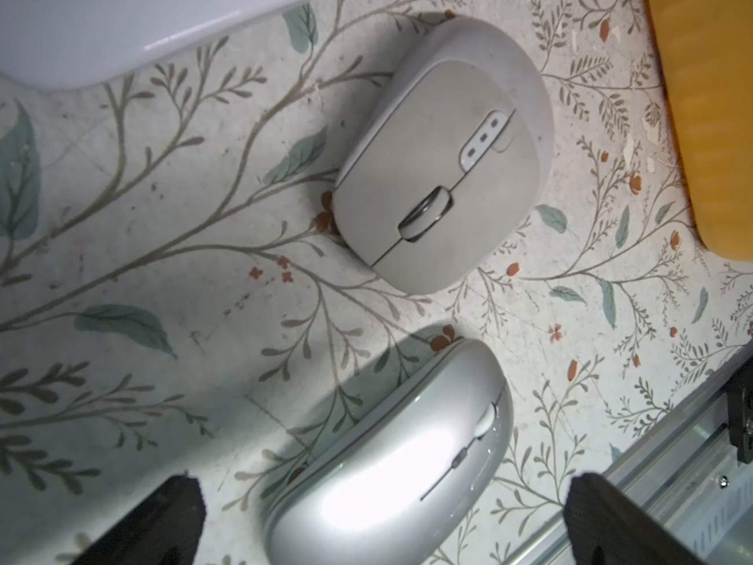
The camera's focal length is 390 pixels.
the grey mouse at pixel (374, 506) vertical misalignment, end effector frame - down by 3.7 cm
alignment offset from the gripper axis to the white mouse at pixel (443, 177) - right by 2.0 cm, up by 5.8 cm
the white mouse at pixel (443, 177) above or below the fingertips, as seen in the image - above
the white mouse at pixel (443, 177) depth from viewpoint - 12.0 cm
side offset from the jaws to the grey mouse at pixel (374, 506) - left by 0.2 cm
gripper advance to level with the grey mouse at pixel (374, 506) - 2.1 cm
